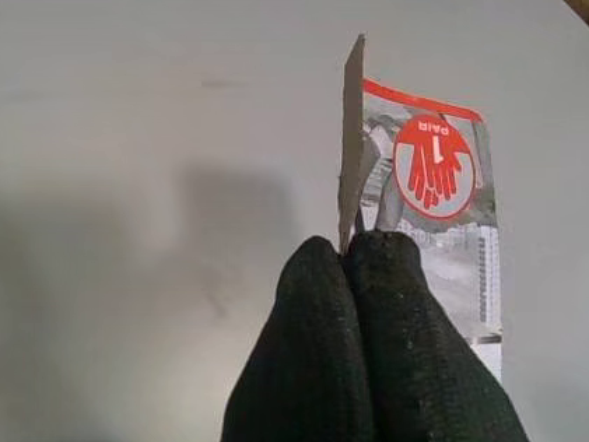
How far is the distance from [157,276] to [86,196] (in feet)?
0.144

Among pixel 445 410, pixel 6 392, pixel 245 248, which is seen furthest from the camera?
pixel 245 248

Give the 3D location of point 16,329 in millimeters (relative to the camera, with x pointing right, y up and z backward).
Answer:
(-90, -35, -182)

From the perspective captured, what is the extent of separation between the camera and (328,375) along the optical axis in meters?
0.062

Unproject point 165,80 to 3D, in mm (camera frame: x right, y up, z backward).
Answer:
(-67, 72, -292)

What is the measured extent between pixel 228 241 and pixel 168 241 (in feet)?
0.090

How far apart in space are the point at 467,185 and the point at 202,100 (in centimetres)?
18.4

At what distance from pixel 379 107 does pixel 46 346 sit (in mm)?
130

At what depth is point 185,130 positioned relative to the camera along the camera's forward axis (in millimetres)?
276

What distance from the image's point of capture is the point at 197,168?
26.5 cm

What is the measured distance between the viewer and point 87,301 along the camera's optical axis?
7.87 inches

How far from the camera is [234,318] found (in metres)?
0.226

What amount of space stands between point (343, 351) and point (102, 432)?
139mm

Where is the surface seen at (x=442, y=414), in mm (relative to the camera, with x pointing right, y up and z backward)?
(16, -21, -60)

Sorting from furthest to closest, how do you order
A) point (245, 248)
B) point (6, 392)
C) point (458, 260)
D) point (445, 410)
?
point (245, 248), point (6, 392), point (458, 260), point (445, 410)

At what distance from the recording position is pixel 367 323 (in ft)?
0.239

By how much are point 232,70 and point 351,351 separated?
0.280 m

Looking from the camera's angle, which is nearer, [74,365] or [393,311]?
[393,311]

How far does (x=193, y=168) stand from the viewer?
0.264 m

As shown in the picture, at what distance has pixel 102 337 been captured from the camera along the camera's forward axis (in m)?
0.195

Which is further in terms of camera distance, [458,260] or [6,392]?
[6,392]

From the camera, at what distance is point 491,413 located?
0.063 meters

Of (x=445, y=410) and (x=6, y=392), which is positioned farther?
(x=6, y=392)
